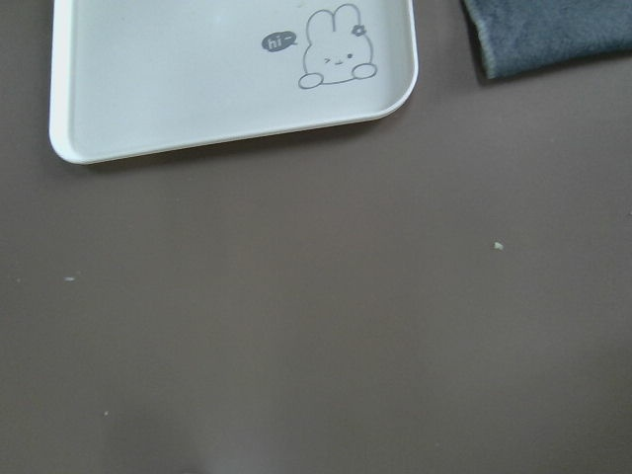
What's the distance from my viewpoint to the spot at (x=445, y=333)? Roughly 30.6 cm.
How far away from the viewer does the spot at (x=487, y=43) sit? Roughly 30.9 cm.
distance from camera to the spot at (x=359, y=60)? Roughly 34.4 cm.
